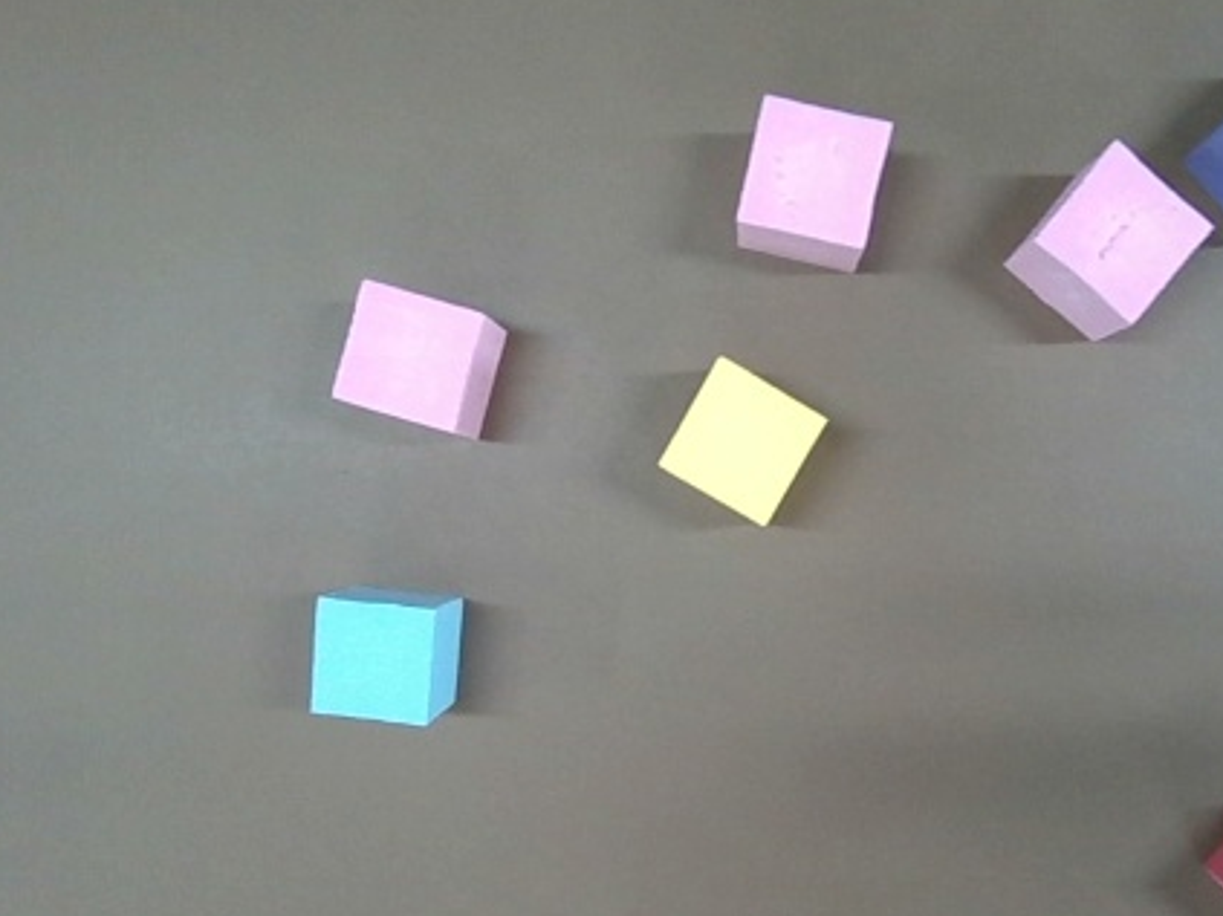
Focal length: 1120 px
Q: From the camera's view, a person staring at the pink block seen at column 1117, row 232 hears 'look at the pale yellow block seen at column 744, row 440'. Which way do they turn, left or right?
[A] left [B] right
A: A
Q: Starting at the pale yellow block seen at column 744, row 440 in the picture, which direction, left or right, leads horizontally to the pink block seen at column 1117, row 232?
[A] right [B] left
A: A
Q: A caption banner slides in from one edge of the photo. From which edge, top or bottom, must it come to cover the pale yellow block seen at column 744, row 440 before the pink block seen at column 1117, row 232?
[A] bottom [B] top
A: A
